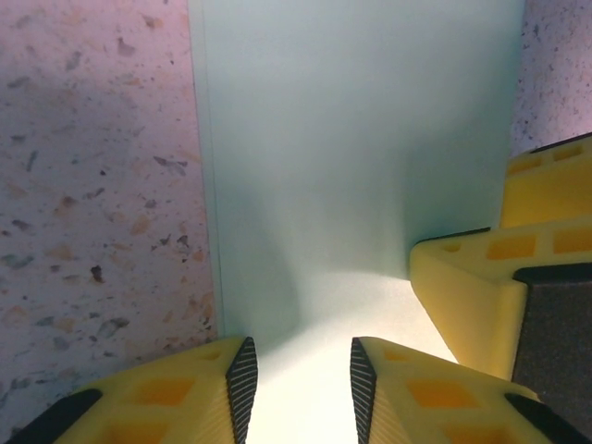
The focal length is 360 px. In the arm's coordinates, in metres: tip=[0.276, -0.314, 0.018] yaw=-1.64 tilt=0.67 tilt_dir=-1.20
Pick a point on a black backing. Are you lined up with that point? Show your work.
Black backing: pixel (553, 356)
Where the gripper would land, going straight down: (285, 341)
Offset right in the image ≈ 0.027 m
Offset up in the image ≈ 0.013 m (measured in the arm's xy plane; from this camera angle, the point appears below the landing spot)
Image right, in the arm's axes = (cos(yaw), sin(yaw)) = (cos(-1.64), sin(-1.64)) = (-0.069, -0.998)
Image up, in the arm's axes = (-sin(yaw), cos(yaw)) = (0.998, -0.069)
Move = offset right × image right + offset up × image up = 0.027 × (-0.069, -0.998) + 0.013 × (0.998, -0.069) = (0.011, -0.028) m
Target = tip + move = (0.276, -0.314) + (0.011, -0.028) = (0.287, -0.342) m
Distance to move = √(0.011² + (-0.028)²) = 0.030 m
Lined up (within 0.02 m)? 0.030 ≥ 0.02, so no
